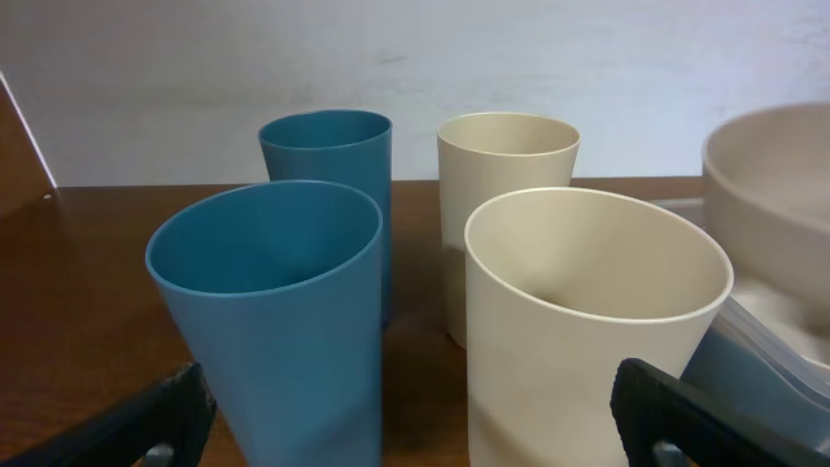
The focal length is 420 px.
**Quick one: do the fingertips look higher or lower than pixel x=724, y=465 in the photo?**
higher

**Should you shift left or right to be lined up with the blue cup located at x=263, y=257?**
left

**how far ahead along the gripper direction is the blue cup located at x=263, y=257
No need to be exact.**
0.11 m

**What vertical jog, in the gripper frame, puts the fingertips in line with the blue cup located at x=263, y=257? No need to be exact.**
down: 0.03 m

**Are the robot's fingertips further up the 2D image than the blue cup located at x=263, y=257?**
no

